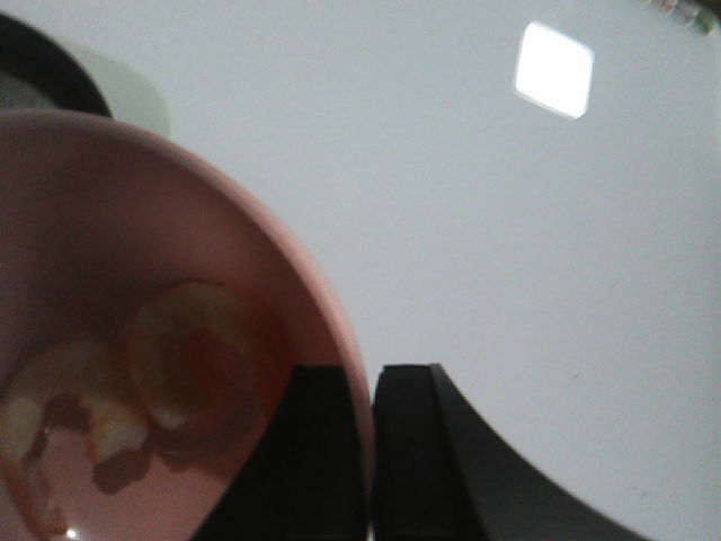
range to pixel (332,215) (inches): 16
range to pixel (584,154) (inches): 20
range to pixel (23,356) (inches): 6
